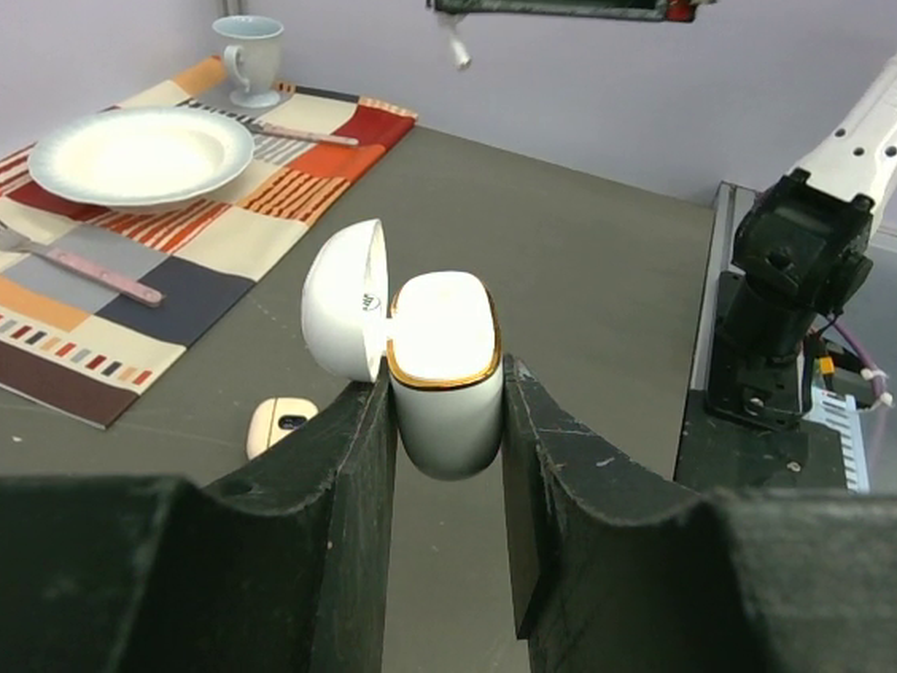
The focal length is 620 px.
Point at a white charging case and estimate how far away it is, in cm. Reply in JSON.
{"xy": [439, 339], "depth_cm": 12.3}
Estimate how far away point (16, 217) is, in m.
0.572
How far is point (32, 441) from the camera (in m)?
0.397
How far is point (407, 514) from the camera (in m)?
0.386
